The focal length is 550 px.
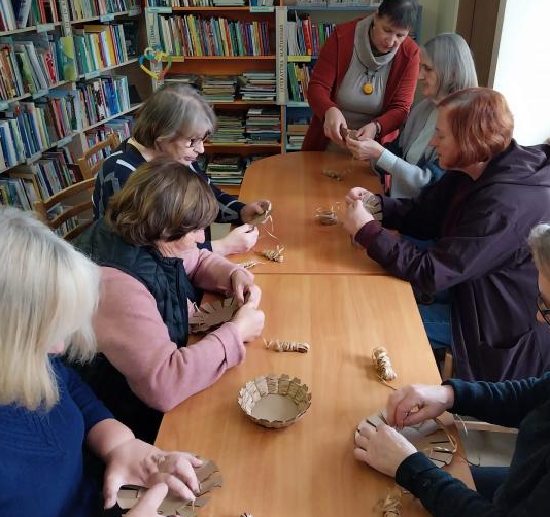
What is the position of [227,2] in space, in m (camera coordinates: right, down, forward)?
(-0.37, -1.97, 4.18)

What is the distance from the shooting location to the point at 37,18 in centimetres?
336

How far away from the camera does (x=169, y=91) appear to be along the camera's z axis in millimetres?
1872

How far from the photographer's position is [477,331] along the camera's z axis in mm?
1717

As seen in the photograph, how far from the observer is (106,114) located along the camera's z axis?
4.19 metres

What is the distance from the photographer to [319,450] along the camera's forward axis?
106cm

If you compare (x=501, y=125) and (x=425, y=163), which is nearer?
(x=501, y=125)

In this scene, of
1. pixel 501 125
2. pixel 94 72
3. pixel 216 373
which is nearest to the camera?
pixel 216 373

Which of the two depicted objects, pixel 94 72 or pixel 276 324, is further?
pixel 94 72

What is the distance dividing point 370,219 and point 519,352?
62 cm

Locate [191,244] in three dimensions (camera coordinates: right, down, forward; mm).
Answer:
(-211, -35, 1378)

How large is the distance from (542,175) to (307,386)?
3.23 feet

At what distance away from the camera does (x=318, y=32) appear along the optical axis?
4196 millimetres

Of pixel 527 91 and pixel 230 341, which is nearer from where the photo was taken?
pixel 230 341

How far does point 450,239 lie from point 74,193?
4.89 ft

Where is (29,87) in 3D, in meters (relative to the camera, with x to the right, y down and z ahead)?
(-1.47, -1.03, 3.30)

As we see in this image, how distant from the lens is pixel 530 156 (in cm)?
161

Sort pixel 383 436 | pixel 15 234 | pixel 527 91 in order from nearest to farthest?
pixel 15 234 → pixel 383 436 → pixel 527 91

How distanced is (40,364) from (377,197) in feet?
5.03

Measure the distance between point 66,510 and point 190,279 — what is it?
77 cm

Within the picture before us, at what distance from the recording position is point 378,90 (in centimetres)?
278

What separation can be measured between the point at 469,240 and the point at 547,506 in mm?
893

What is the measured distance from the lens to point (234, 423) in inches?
44.6
